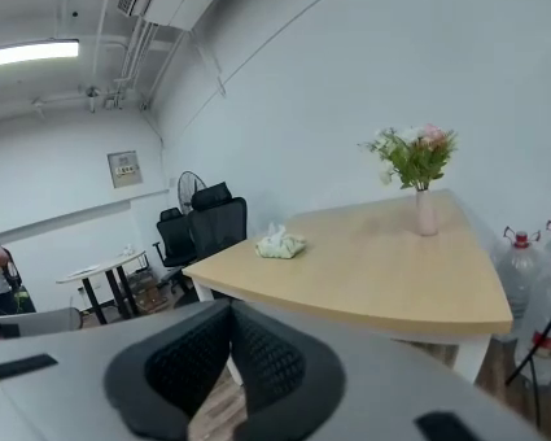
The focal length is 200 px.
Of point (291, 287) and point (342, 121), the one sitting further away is point (342, 121).
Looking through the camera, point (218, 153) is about 77.0 in away.
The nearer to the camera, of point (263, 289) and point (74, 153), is point (263, 289).
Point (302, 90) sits 48.0 in from the camera.
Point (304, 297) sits 16.5 in from the camera.
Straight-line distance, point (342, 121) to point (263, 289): 44.3 in.
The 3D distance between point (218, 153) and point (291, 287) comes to 72.2 in.
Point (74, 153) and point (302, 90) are 119.4 in apart.
